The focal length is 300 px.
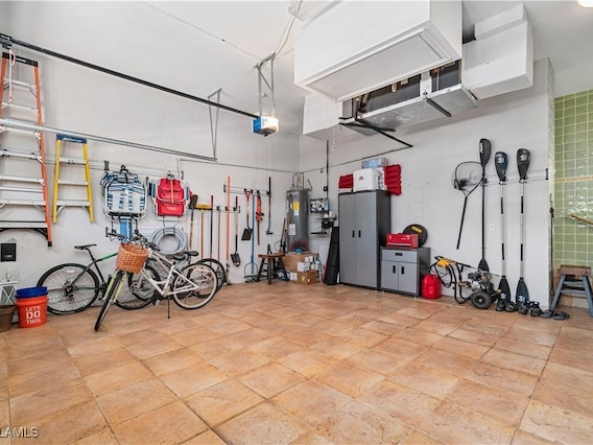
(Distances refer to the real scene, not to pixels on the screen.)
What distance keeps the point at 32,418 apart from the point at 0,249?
10.9 feet

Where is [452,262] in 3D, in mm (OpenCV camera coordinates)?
(2768, 710, 5241)

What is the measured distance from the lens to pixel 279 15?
362cm

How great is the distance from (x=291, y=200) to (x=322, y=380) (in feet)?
18.6

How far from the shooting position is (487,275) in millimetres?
4764

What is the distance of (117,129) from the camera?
525 cm

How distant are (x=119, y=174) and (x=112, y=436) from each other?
4.41 metres

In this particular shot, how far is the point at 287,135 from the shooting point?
8144 millimetres

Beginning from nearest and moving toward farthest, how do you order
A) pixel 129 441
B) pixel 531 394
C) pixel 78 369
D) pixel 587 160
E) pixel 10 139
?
pixel 129 441, pixel 531 394, pixel 78 369, pixel 10 139, pixel 587 160

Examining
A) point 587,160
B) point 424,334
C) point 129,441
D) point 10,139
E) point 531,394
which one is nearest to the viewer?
point 129,441

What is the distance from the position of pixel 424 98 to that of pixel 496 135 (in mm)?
1753

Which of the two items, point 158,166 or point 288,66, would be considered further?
point 158,166

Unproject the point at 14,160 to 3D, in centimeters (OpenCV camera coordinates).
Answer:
(-402, -89, 431)

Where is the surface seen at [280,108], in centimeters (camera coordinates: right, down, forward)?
(-34, -247, 644)

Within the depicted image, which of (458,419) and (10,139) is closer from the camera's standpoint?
(458,419)

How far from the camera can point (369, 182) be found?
6.16m

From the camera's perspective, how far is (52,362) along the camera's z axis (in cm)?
283

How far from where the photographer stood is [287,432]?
182 centimetres

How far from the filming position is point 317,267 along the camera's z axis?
23.3 ft

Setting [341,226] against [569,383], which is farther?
[341,226]

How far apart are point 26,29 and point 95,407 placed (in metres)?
4.77

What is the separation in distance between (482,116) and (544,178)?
144 cm

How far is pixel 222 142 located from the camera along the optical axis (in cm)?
672
